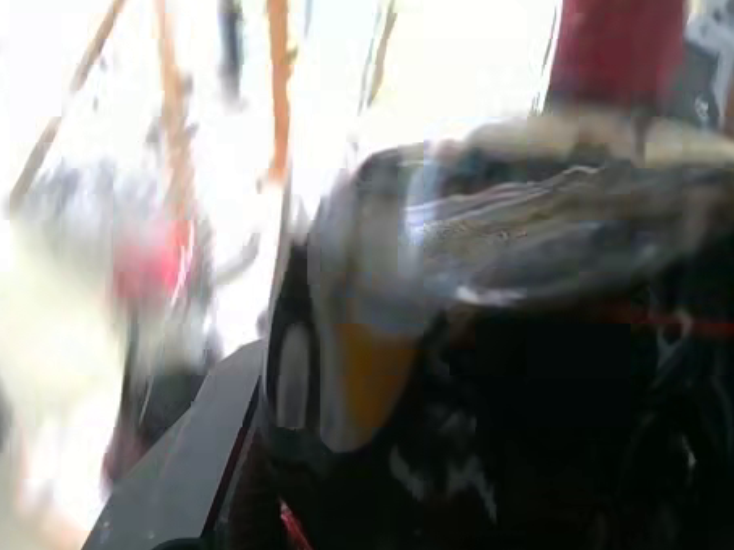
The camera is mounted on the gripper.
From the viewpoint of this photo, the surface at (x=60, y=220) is 19.0 inches away.
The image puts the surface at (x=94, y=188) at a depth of 18.2 inches.
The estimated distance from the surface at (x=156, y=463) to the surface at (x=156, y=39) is 16.7 inches.
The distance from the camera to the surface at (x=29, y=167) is 19.3 inches.
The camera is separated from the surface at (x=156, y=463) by 2.6 inches.
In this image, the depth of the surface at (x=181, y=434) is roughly 2.7 inches.
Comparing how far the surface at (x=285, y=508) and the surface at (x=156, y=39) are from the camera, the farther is the surface at (x=156, y=39).
